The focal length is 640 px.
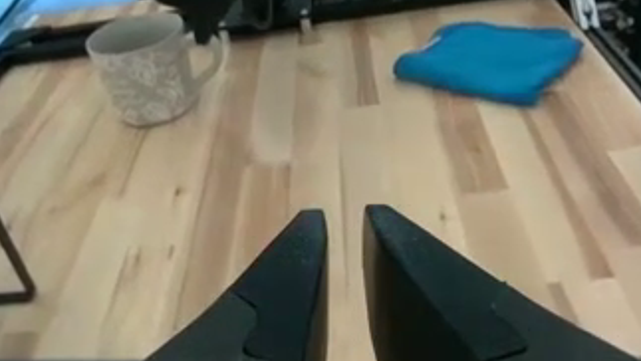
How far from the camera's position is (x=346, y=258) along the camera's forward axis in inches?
19.62

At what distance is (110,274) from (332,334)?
0.629 feet

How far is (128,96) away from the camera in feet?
2.178

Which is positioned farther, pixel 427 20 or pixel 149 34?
pixel 427 20

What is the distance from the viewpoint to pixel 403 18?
82.6 cm

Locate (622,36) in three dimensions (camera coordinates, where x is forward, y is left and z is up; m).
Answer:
(0.870, -0.403, 0.194)

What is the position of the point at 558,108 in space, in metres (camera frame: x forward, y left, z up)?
(0.623, -0.226, 0.070)

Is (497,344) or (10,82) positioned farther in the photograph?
(10,82)

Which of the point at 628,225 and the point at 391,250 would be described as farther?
the point at 628,225

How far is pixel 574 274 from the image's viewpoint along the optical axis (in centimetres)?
46.0

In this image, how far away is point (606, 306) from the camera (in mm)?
435

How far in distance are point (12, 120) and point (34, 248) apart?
266 millimetres

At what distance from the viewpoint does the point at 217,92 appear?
738mm

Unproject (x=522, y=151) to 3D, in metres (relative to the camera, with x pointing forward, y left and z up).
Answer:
(0.576, -0.177, 0.026)

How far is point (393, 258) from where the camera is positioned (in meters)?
0.086

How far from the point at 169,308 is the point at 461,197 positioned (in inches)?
9.76

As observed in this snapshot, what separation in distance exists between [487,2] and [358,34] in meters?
0.174

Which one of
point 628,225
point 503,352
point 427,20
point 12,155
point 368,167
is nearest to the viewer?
point 503,352

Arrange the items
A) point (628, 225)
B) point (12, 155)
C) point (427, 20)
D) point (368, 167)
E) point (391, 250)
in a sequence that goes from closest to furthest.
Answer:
1. point (391, 250)
2. point (628, 225)
3. point (368, 167)
4. point (12, 155)
5. point (427, 20)

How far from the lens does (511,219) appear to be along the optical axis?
1.680ft

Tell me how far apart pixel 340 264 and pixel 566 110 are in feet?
0.924

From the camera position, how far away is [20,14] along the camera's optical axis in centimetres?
345.0
